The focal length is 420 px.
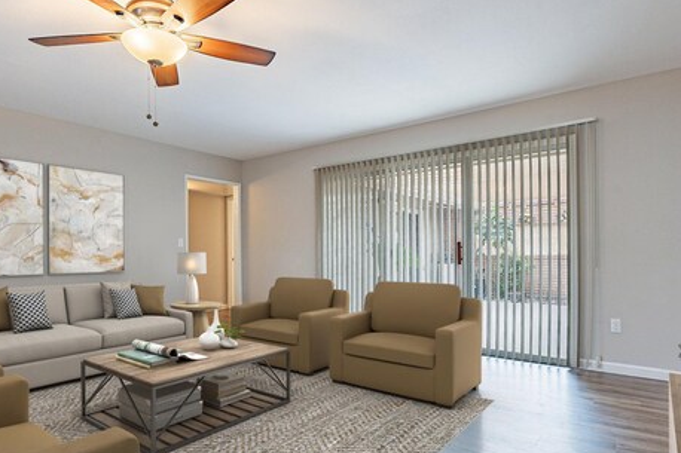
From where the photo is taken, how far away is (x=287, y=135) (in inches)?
216

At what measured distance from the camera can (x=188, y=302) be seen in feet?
16.3

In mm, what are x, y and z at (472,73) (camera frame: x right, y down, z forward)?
(1080, -1269, 3754)

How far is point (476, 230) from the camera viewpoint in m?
4.68

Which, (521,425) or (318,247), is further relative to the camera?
(318,247)

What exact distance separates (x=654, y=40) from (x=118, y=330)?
491 cm

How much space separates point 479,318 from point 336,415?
1.43 m

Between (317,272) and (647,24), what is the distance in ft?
13.6

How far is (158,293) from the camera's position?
178 inches

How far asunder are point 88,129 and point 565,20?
15.5 ft

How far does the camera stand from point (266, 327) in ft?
13.2

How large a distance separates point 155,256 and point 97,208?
964 mm

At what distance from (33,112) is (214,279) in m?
4.59

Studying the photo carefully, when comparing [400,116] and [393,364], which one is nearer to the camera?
[393,364]

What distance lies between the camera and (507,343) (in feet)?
14.7

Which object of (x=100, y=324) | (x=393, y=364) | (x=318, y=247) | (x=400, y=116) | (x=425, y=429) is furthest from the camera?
(x=318, y=247)

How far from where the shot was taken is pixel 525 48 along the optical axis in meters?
3.34

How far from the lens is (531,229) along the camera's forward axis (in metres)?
4.38

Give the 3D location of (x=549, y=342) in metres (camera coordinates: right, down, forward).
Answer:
(2.00, 1.14, 4.22)

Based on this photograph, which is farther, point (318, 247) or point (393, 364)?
point (318, 247)

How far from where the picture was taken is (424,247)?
16.4 ft

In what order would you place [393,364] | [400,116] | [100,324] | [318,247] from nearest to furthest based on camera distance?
1. [393,364]
2. [100,324]
3. [400,116]
4. [318,247]

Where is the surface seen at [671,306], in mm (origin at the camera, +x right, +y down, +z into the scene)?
(2764, 695, 3794)
